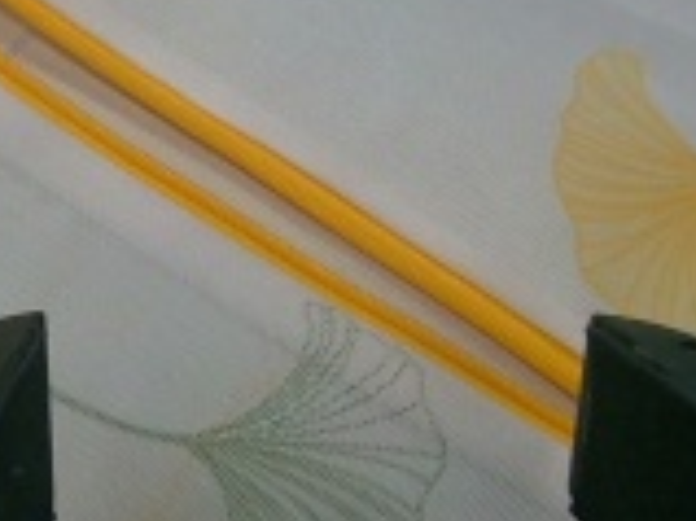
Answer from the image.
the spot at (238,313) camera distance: 142 millimetres
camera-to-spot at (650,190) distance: 166 millimetres
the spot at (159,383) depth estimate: 134 millimetres
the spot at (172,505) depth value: 125 millimetres
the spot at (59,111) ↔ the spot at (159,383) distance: 53 millimetres
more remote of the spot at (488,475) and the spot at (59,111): the spot at (59,111)
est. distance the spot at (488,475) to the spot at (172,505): 44 millimetres
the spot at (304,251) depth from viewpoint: 150 millimetres
